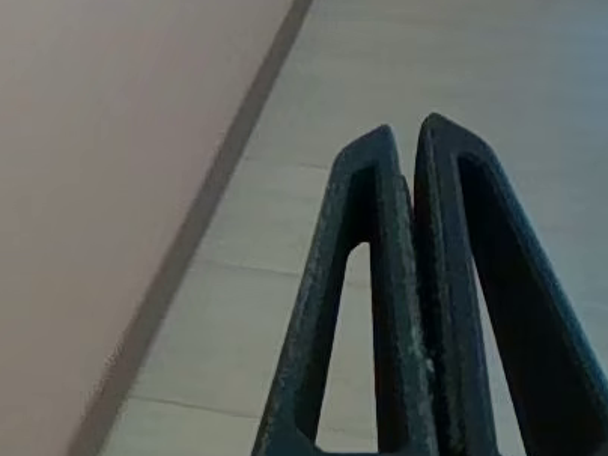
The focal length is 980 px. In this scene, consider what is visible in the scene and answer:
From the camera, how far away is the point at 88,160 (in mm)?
854

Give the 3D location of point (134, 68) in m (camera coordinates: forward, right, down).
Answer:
(0.926, -0.158, -0.150)

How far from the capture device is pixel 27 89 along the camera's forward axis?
2.401 feet

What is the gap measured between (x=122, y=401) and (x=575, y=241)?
53.1cm

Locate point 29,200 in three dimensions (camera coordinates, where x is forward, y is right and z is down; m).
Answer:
(0.760, -0.209, -0.021)

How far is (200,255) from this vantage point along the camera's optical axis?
1.134m

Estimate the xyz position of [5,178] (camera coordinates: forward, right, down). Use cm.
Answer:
(71.9, -21.6, -3.6)

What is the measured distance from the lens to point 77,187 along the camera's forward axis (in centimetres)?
84.1

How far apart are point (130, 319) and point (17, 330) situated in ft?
0.780

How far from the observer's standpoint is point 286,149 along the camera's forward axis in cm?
128.1

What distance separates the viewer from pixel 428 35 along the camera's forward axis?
4.866 ft

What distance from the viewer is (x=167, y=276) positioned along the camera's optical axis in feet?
3.526

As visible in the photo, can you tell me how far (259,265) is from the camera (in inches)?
43.99

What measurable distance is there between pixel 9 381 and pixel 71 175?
0.176 metres

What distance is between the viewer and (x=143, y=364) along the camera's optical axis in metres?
1.010

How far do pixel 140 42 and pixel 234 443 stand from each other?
38.8 cm
